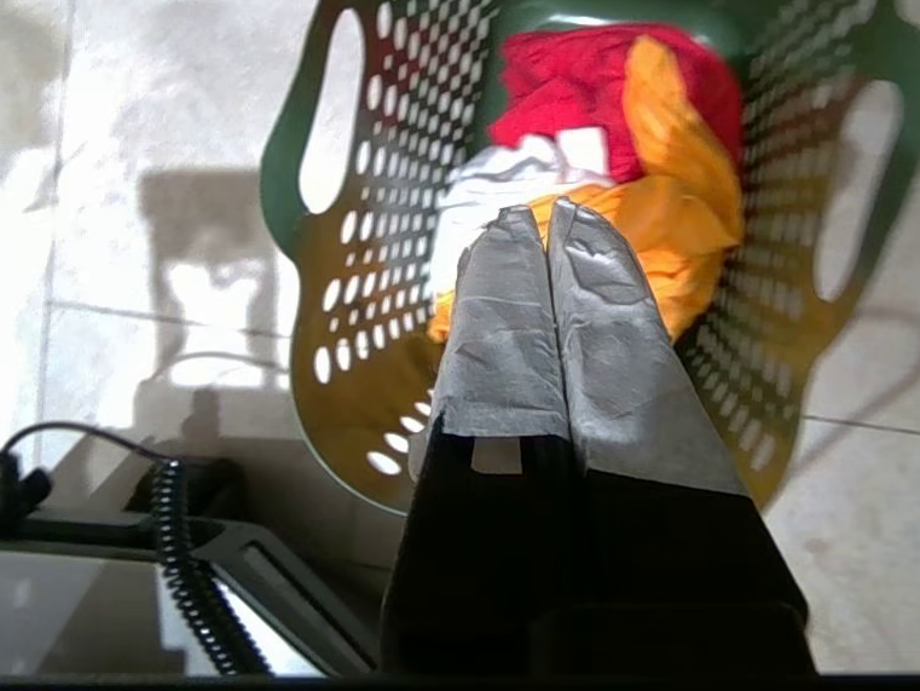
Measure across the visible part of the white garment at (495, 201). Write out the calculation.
Physical span ≈ 15.3 cm
Endpoints: (433, 242), (603, 132)
Span in the image = sqrt((603 - 433)^2 + (242 - 132)^2) = 202 px
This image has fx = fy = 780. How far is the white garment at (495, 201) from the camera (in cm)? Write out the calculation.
Distance from the camera = focal length * physical span / span in the image = 780 * 15.3 / 202 = 59.1 cm
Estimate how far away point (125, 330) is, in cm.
75.5
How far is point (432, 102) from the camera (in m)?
0.548
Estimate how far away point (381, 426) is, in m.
0.465
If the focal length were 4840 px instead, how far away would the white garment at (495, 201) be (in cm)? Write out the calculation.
Distance from the camera = focal length * physical span / span in the image = 4840 * 15.3 / 202 = 366.6 cm
